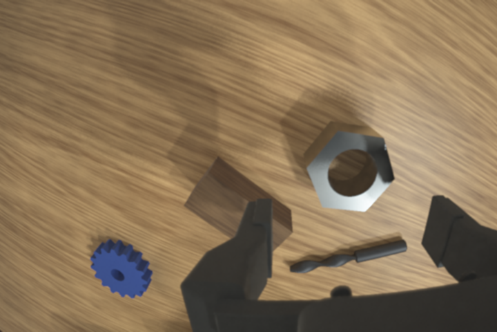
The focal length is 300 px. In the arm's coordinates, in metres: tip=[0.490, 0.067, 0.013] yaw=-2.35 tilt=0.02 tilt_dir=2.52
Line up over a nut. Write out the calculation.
Nut: at (357, 185)
Going straight down, the gripper lands at: (343, 198)
Offset right in the image ≈ 0.010 m
Offset up in the image ≈ 0.003 m
Image right, in the arm's axes = (cos(yaw), sin(yaw)) = (cos(-2.35), sin(-2.35)) = (-0.703, -0.711)
Image up, in the arm's axes = (-sin(yaw), cos(yaw)) = (0.711, -0.703)
Move = offset right · image right + offset up · image up = 0.010 · (-0.703, -0.711) + 0.003 · (0.711, -0.703) = (-0.005, -0.009) m
Target = tip + move = (0.490, 0.067) + (-0.005, -0.009) = (0.485, 0.058) m
Distance to move = √((-0.005)² + (-0.009)²) = 0.010 m
Lined up before moving (within 0.02 m)? 0.010 < 0.02, so yes
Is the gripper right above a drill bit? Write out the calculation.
Drill bit: at (356, 256)
Going straight down, the gripper lands at: (343, 198)
Offset right in the image ≈ 0.016 m
Offset up in the image ≈ -0.047 m
Image right, in the arm's axes = (cos(yaw), sin(yaw)) = (cos(-2.35), sin(-2.35)) = (-0.703, -0.711)
Image up, in the arm's axes = (-sin(yaw), cos(yaw)) = (0.711, -0.703)
Move = offset right · image right + offset up · image up = 0.016 · (-0.703, -0.711) + (-0.047) · (0.711, -0.703) = (-0.045, 0.022) m
Target = tip + move = (0.490, 0.067) + (-0.045, 0.022) = (0.445, 0.089) m
Distance to move = √((-0.045)² + 0.022²) = 0.050 m
Lined up (within 0.02 m)? 0.050 ≥ 0.02, so no
